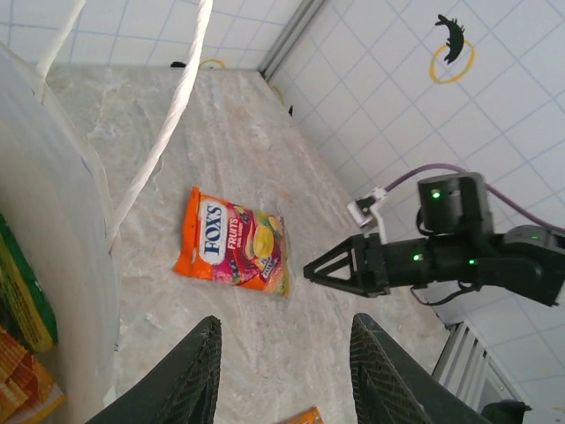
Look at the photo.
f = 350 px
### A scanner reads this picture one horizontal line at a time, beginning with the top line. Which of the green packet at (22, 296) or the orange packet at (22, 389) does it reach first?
the green packet

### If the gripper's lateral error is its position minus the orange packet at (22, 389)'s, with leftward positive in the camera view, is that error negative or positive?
negative

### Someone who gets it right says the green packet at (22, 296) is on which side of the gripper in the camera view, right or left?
left

